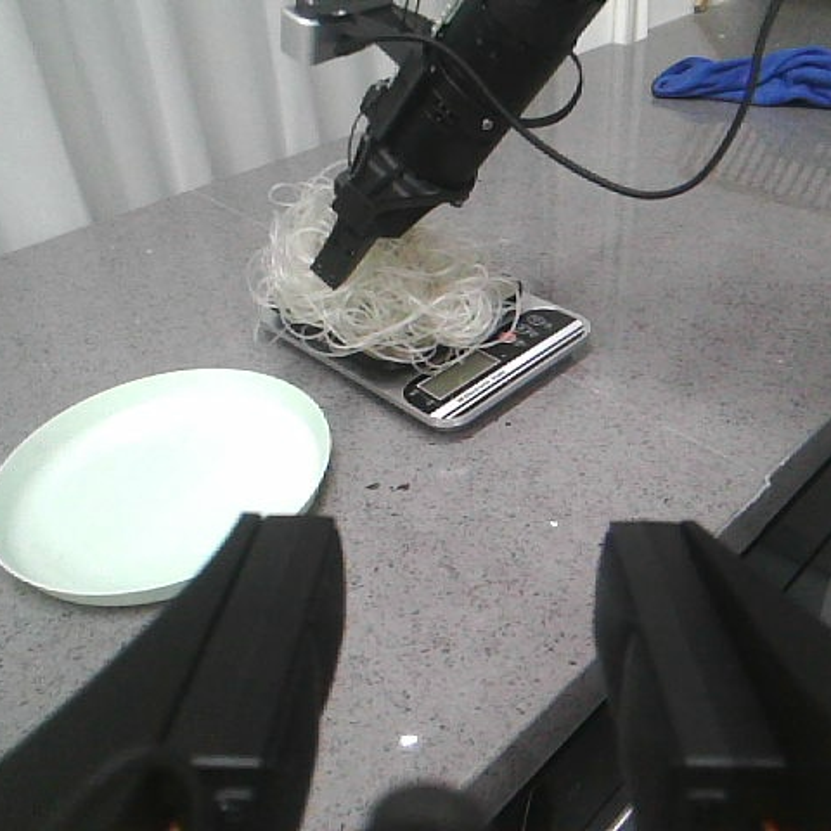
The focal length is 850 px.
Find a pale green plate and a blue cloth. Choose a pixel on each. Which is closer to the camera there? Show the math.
Pale green plate: pixel (148, 476), depth ~ 49.0 cm
Blue cloth: pixel (821, 78), depth ~ 94.6 cm
Depths: 49.0 < 94.6
Closer: pale green plate
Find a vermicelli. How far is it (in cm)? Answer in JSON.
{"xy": [390, 295], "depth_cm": 51.6}
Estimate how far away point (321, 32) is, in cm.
42.2
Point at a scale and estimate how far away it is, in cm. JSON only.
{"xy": [492, 367], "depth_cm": 53.0}
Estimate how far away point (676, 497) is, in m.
0.460
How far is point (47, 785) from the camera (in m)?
0.066
